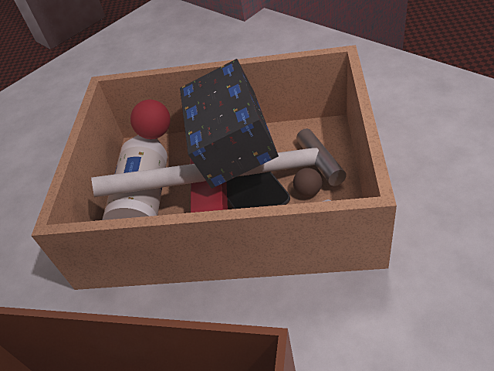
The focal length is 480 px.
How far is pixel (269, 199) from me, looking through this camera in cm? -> 65.1 centimeters.
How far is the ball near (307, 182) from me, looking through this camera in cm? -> 64.5 centimeters.
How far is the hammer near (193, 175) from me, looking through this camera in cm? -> 62.9 centimeters.
